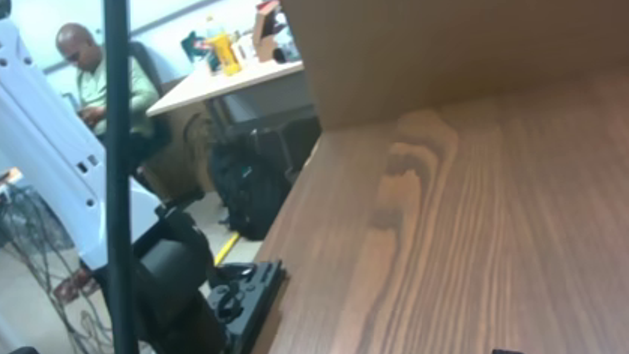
I need to know: is the spot at (228, 176) nearer the camera than the spot at (328, 65) is? Return a boolean.
false
Is the camera more than 250in away from the spot at (170, 24)? Return a boolean.
false
From the camera, how far is the spot at (299, 75)?
90.5in
How far away from the viewer does the spot at (424, 60) sit?
30.9in
